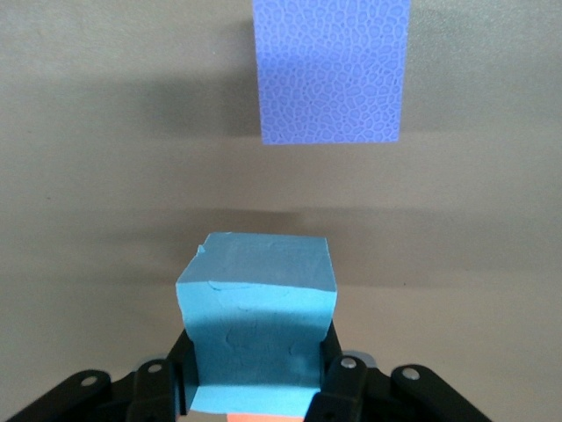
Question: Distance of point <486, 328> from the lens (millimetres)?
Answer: 252 mm

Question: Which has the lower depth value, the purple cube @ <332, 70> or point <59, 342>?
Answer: the purple cube @ <332, 70>

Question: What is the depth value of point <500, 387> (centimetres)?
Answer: 27.4 cm

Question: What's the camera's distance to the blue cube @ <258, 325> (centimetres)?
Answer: 13.0 cm

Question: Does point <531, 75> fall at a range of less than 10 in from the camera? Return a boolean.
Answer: true

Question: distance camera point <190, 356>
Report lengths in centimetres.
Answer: 13.1 cm

